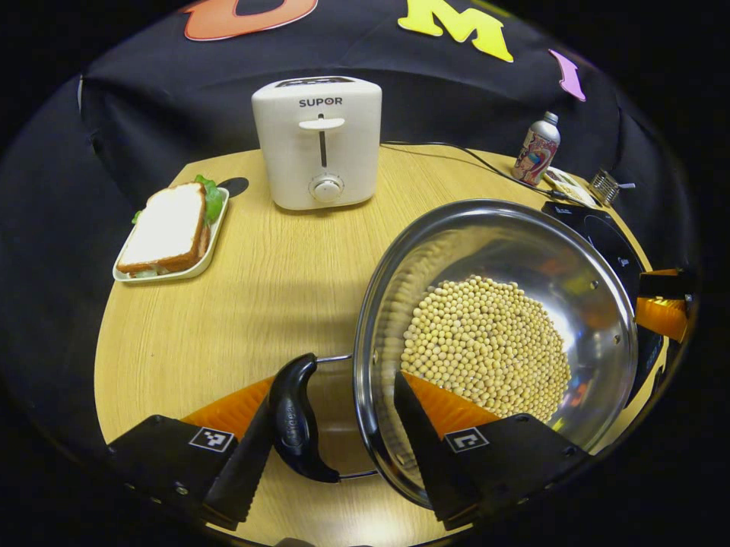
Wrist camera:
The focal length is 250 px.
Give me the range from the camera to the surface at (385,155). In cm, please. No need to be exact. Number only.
34
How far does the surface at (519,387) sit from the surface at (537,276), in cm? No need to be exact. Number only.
12
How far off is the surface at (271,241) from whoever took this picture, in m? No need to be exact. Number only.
0.22
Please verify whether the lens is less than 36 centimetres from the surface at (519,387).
yes
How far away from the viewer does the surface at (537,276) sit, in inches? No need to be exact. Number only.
8
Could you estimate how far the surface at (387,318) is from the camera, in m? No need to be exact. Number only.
0.15
